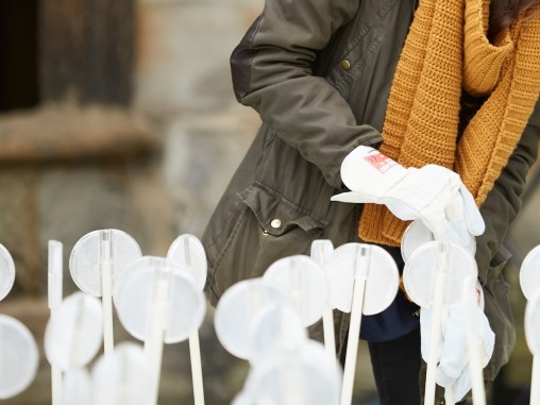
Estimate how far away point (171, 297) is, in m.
5.339
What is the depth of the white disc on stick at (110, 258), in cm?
560.1
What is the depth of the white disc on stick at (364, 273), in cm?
556.6
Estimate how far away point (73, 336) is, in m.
5.282
